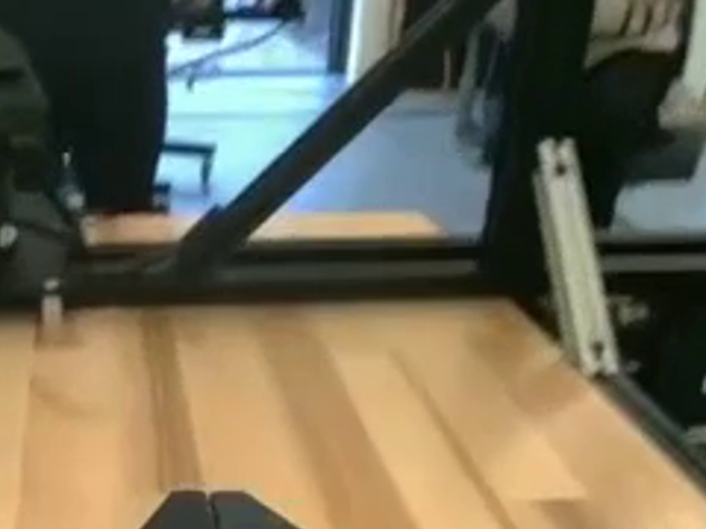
Judging by eye, the spot at (525, 483) is 474 millimeters from the camera.
In this photo, of the spot at (419, 154) and the spot at (386, 248), the one closer to the camera is the spot at (386, 248).
The estimated depth of the spot at (236, 401) from the camera is 518 millimeters.
The vector from the spot at (236, 401) to the spot at (419, 154) has a length of 3023 millimeters.
Measured from the camera, the spot at (375, 36) is 4570 millimeters away.
Seen from the camera, the spot at (692, 412) lies at a depth of 737 millimeters.
